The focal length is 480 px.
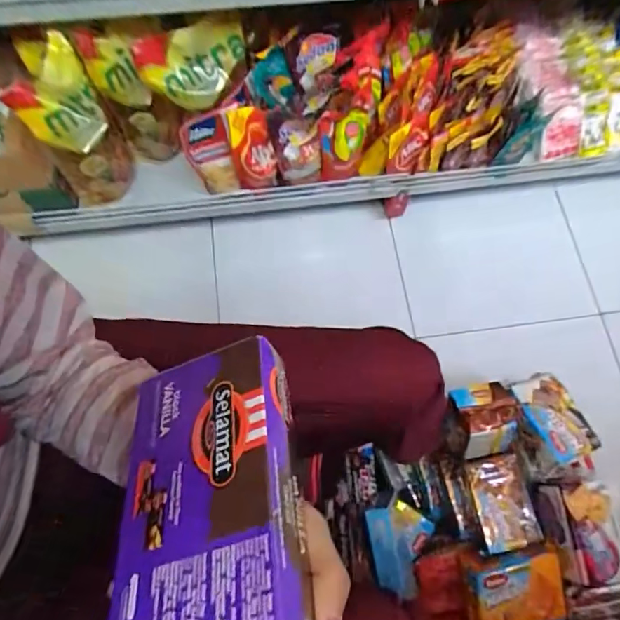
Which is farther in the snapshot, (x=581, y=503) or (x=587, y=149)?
(x=587, y=149)

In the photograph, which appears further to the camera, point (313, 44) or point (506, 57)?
point (506, 57)

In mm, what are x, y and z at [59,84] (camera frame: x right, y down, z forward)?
(-385, -347, 728)

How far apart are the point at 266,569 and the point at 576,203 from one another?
1190 millimetres

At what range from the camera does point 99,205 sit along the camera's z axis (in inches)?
34.27

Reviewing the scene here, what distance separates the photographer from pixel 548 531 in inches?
25.03

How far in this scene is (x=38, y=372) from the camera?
1.086 feet

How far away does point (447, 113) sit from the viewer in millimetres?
918

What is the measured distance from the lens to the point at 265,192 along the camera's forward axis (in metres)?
0.907

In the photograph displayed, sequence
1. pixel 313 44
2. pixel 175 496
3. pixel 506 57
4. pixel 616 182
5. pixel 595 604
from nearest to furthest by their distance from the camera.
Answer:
1. pixel 175 496
2. pixel 595 604
3. pixel 313 44
4. pixel 506 57
5. pixel 616 182

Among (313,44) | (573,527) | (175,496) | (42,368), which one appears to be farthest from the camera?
(313,44)

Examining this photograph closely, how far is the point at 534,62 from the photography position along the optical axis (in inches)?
37.31

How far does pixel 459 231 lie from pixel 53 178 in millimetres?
824

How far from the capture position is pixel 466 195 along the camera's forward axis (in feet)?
3.432

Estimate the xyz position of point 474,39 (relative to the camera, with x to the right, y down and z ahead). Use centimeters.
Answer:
(32.8, -54.0, 95.0)

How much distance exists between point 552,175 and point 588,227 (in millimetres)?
211

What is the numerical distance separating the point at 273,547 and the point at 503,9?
107.0 centimetres

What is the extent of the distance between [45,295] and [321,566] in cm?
25.5

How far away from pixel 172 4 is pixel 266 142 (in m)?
0.241

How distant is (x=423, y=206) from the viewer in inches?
42.03

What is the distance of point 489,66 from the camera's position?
3.101 ft

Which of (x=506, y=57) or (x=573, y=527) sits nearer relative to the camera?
(x=573, y=527)

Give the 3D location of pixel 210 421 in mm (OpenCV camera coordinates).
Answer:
(-52, 58, 246)
